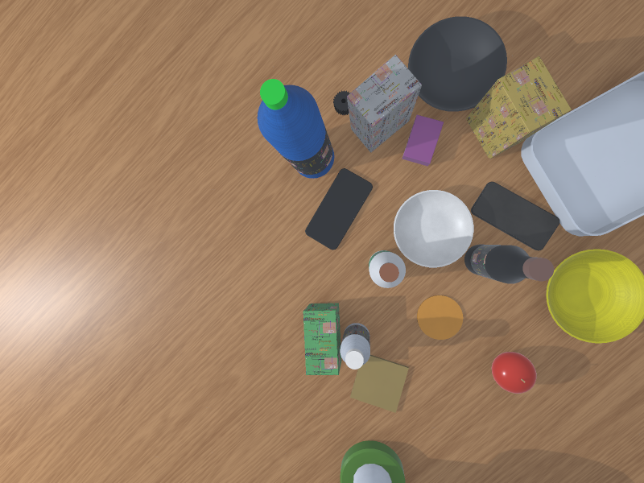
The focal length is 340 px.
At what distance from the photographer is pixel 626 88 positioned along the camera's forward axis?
0.624m

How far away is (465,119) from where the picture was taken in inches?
26.11

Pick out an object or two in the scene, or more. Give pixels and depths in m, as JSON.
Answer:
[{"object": "tile", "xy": [380, 383], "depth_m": 0.678}, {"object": "bowl", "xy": [596, 295], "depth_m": 0.630}, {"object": "phone", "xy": [338, 208], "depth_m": 0.687}, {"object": "box", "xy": [322, 339], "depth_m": 0.624}]

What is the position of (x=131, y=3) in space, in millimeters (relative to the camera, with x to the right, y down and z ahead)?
(-426, -532, 755)

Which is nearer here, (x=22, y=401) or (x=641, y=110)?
(x=641, y=110)

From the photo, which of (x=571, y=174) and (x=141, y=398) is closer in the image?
(x=571, y=174)

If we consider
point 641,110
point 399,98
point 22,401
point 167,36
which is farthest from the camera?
point 22,401

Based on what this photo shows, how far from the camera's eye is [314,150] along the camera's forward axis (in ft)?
1.718

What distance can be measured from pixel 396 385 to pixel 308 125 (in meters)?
0.522

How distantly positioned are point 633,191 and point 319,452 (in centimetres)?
78.8

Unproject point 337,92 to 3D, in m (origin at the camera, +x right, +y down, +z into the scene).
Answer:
(0.032, -0.308, 0.696)

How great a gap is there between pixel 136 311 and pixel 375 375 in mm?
539

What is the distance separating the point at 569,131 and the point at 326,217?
0.487 m

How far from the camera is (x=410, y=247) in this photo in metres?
0.666

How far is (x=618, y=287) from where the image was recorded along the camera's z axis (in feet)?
2.018

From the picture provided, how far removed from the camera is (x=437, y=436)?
0.671 meters

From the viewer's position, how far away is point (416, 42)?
2.059ft

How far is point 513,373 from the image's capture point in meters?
0.592
